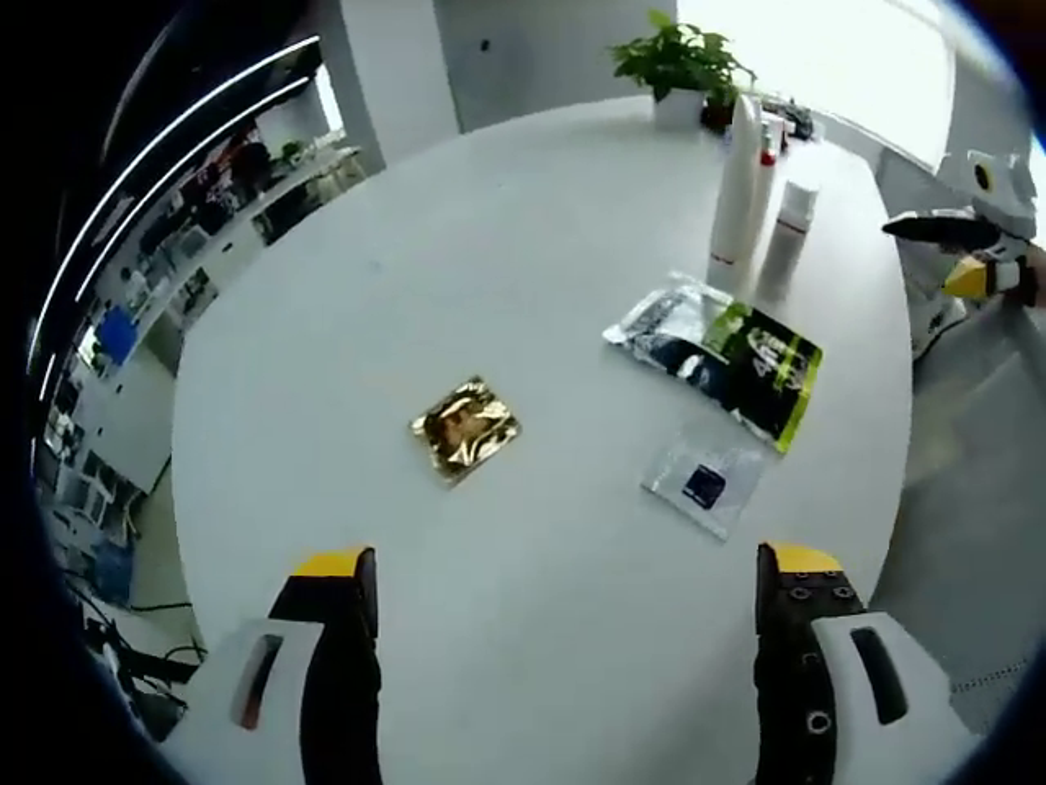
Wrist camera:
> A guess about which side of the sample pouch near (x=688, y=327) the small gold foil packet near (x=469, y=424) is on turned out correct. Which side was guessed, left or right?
left
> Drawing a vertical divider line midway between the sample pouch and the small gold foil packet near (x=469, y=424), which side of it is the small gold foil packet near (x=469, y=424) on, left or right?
left
